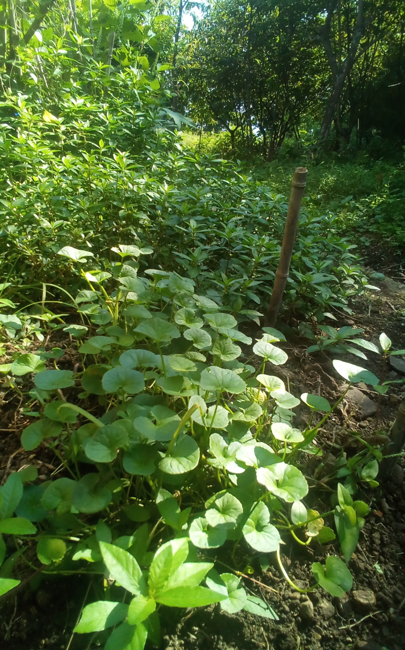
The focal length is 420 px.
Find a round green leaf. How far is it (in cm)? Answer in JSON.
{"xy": [261, 530], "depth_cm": 51.5}
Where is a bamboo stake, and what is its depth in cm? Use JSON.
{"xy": [286, 245], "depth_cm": 93.4}
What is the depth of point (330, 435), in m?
0.785
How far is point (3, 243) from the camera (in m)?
1.007
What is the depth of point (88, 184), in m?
1.129
